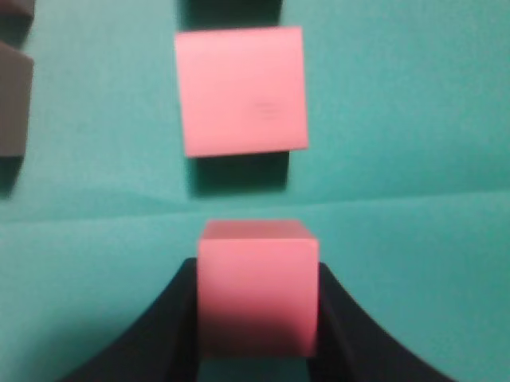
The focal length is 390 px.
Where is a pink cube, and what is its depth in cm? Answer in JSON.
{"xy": [241, 76], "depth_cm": 8.9}
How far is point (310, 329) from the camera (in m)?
0.095
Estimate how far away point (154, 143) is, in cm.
11.8
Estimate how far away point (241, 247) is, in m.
0.095
